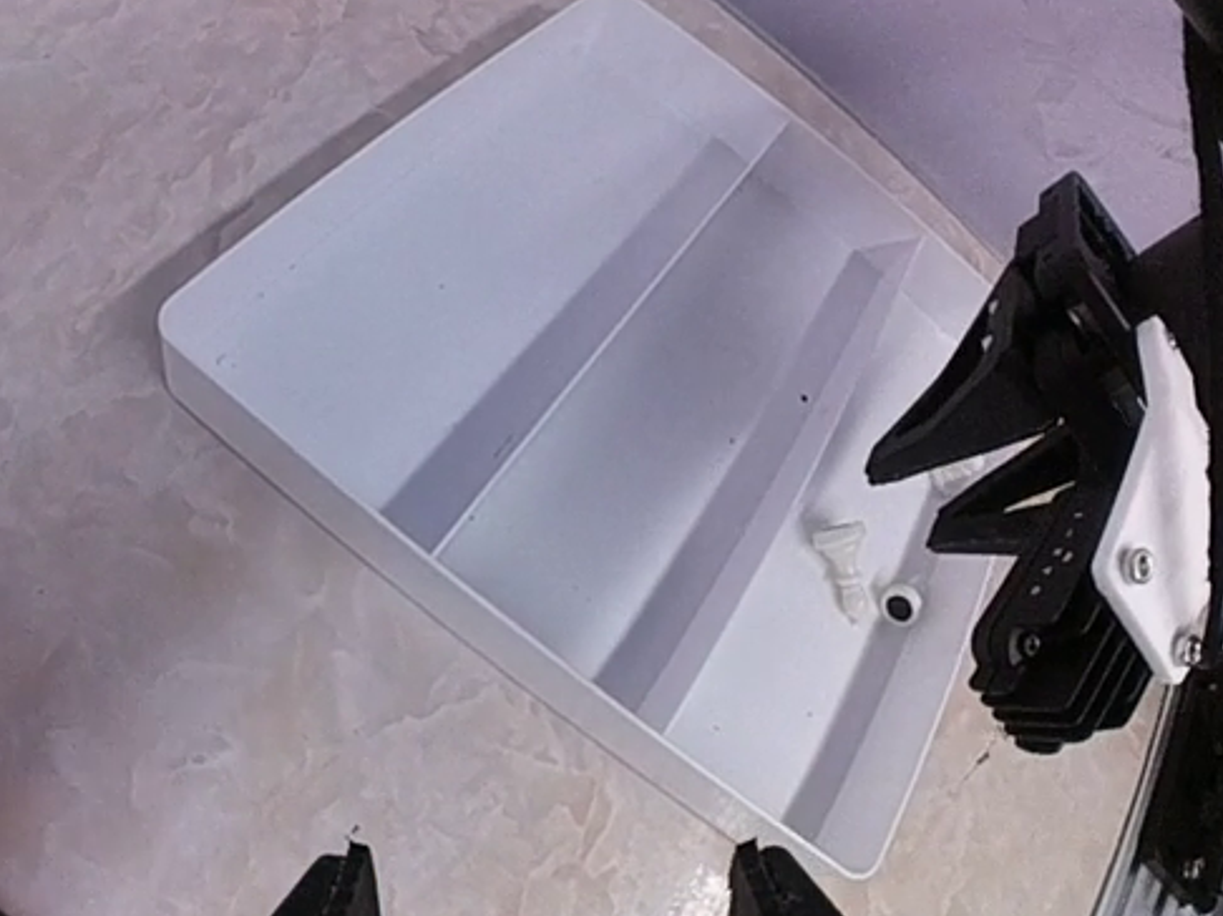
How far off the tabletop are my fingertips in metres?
0.152
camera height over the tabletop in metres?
0.252
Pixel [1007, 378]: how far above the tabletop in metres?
0.128
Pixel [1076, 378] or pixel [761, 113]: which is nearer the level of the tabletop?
pixel [761, 113]
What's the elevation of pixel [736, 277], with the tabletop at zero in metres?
0.000
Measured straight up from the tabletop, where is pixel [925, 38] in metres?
0.035
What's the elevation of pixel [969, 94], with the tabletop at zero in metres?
0.027
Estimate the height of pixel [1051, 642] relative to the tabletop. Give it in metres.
0.142
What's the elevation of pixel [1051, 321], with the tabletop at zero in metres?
0.145
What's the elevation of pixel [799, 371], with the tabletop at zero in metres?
0.000
